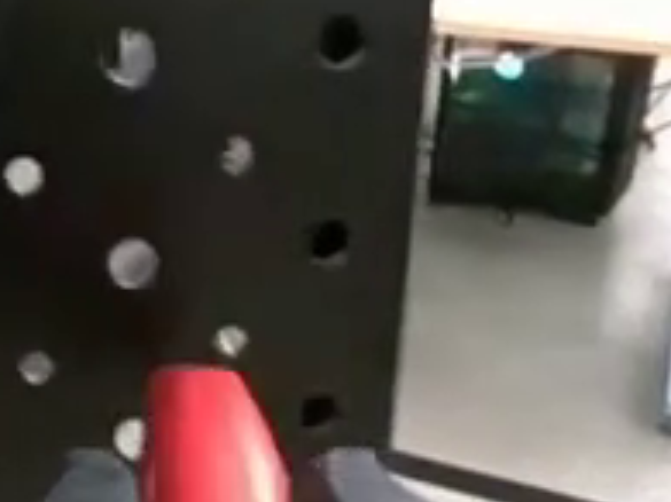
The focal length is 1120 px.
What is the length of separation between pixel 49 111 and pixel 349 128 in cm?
3.4

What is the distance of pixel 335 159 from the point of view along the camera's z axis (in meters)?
0.131

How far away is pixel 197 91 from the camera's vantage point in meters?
0.124

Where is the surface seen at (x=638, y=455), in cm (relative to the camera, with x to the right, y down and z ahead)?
(51.8, 36.4, 208.0)

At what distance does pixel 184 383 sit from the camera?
0.346 ft

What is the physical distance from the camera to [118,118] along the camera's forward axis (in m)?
0.122

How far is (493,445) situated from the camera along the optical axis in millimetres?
2062

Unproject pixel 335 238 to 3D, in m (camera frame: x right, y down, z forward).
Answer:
(-0.001, -0.001, 0.137)

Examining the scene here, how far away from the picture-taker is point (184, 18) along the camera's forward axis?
0.121 meters

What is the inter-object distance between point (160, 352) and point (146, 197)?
0.062ft

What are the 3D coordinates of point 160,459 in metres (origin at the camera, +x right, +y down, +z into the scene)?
(-0.016, 0.019, 0.098)

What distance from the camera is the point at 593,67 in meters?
2.838

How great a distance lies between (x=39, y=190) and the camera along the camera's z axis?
0.121 meters

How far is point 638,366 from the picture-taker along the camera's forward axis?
2358 mm
